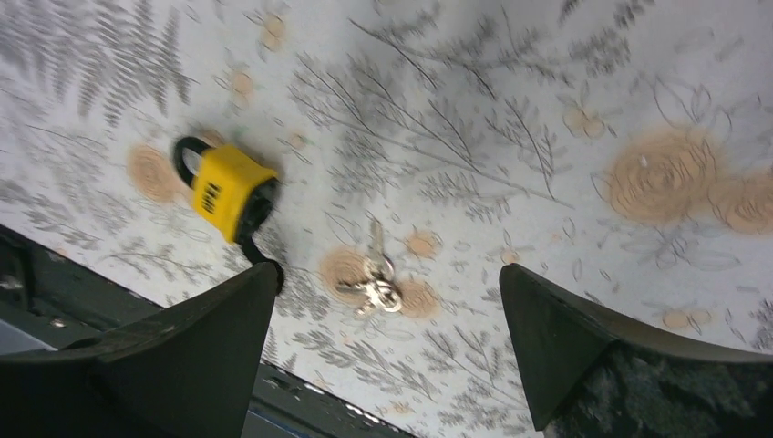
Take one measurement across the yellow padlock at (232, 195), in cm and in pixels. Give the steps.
Actual size ≈ 4.5 cm
Opposite edges: (210, 223), (259, 163)
Size in pixels = sqrt((259 - 210)^2 + (223 - 163)^2) = 77 px
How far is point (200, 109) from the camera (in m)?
0.227
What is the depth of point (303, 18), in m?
0.190
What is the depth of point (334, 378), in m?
0.290
